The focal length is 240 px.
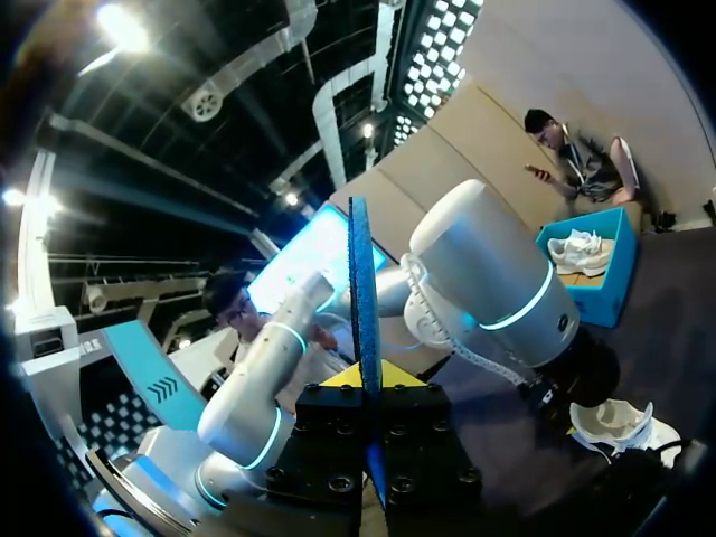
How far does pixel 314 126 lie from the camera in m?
4.52

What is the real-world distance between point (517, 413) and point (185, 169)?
207.61 inches

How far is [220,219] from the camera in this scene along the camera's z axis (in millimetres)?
4656

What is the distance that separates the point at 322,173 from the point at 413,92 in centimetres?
325.9

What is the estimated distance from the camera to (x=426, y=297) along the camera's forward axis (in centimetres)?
22.0

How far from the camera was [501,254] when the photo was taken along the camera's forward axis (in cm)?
16.4

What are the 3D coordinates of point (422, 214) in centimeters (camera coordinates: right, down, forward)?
(46.5, -59.0, 220.5)

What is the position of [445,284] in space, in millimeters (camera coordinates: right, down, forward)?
(61, 8, 196)

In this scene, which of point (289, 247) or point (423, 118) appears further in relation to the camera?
point (423, 118)

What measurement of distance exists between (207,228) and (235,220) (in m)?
0.81

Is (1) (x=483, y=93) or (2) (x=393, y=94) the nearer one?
(1) (x=483, y=93)

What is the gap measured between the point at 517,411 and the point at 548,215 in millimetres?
2613

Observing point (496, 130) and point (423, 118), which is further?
point (423, 118)

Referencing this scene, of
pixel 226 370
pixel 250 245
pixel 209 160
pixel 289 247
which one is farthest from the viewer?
pixel 250 245

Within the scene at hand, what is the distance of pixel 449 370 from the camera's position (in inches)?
32.94

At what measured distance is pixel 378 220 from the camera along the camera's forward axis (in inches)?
79.53

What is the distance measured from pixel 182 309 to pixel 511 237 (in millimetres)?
8147

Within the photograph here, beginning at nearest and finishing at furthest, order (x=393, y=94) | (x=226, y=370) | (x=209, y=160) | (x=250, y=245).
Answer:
(x=226, y=370) < (x=209, y=160) < (x=393, y=94) < (x=250, y=245)

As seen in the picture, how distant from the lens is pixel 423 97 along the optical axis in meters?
4.18

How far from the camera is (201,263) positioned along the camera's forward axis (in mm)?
5177

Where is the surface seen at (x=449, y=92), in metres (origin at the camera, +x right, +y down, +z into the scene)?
(1.542, -3.768, 3.597)

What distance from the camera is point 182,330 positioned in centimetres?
531.3

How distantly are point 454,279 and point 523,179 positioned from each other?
2.73 m
